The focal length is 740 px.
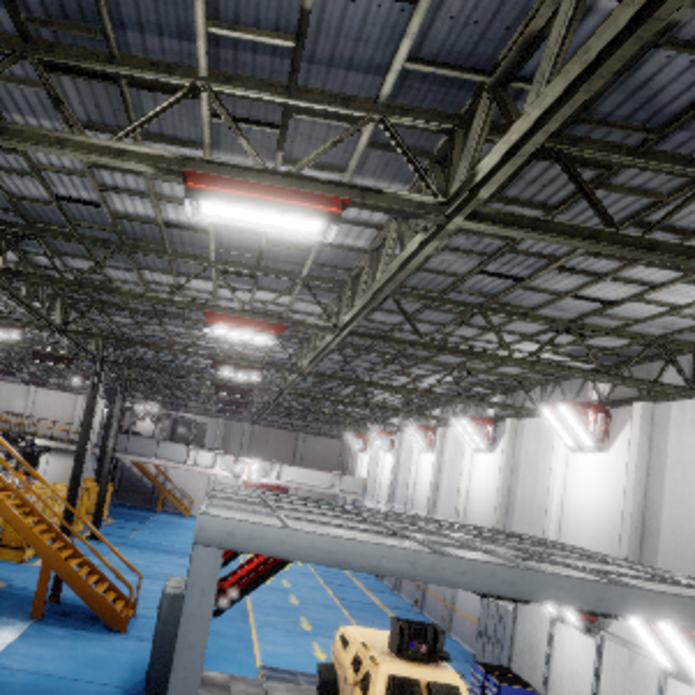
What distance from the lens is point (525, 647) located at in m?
17.5

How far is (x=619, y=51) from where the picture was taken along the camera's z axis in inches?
189

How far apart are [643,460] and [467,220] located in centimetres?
1177

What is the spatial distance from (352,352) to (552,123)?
61.9 feet

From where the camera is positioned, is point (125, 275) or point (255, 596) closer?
point (125, 275)

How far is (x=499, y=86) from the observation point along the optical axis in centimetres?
721

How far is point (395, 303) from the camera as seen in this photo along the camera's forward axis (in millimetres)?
15736

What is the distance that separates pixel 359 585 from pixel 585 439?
66.0 ft

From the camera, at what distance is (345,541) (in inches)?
318

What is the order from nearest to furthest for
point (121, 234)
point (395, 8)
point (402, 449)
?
point (395, 8) < point (121, 234) < point (402, 449)

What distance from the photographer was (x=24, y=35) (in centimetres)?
733

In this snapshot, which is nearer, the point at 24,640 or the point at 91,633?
the point at 24,640

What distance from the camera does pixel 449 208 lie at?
7.98 m

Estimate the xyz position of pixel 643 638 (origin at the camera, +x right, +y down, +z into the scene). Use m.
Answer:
(4.50, 4.56, 12.23)

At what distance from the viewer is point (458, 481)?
30.6m

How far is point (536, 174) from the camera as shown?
9.43m

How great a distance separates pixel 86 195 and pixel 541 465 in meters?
16.2

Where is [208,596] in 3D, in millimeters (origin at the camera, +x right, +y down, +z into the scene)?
(-1521, 2673, 7741)

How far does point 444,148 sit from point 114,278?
40.0 feet

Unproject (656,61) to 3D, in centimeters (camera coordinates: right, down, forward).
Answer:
(263, -249, 688)

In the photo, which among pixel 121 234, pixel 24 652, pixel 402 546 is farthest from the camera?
pixel 24 652

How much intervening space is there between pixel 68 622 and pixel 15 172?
13.2 metres

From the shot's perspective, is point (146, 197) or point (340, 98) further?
point (146, 197)
